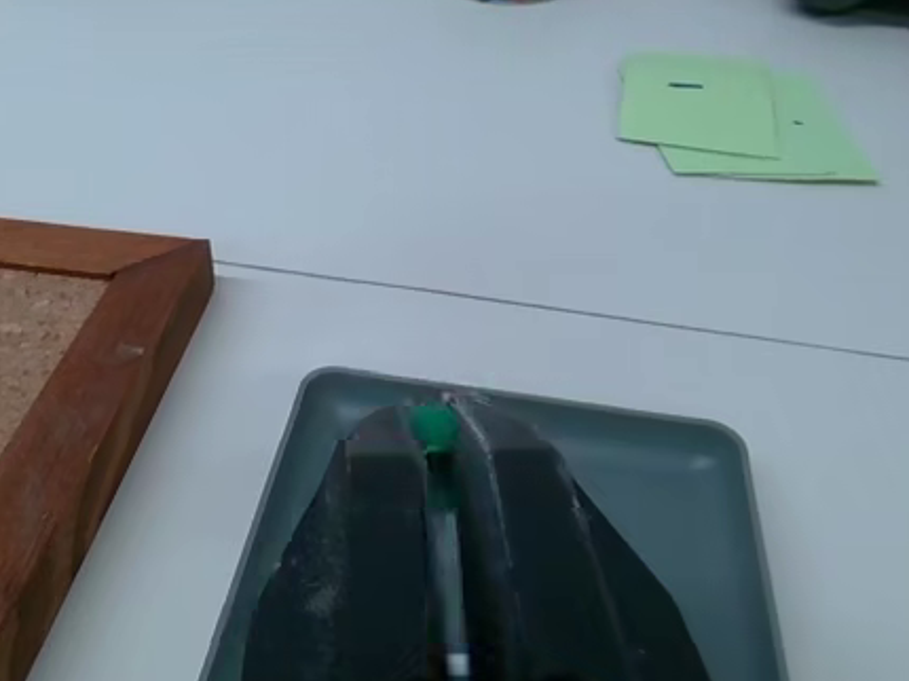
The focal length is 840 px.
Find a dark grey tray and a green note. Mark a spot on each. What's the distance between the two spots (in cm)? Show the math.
Dark grey tray: at (666, 476), depth ≈ 16.5 cm
Green note: at (709, 104), depth ≈ 29.8 cm
Offset across the image ≈ 13.0 cm
Depth offset = 29.8 - 16.5 = 13.3 cm
Straight-line distance = √(offset across the image² + depth offset²) = √(13.0² + 13.3²) = 18.6 cm
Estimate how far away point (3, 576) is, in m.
0.137
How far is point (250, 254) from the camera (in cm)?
22.7
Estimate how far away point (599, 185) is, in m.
0.260
